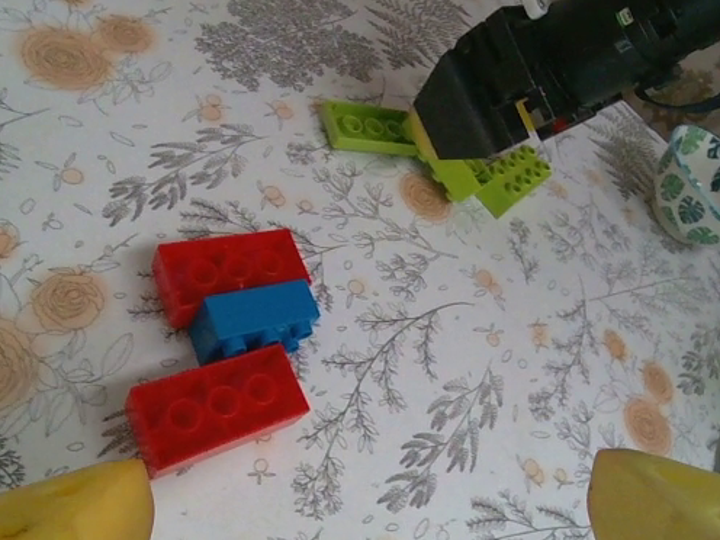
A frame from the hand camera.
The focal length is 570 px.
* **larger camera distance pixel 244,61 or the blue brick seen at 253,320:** pixel 244,61
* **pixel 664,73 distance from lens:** 27 cm
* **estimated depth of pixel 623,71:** 27 cm
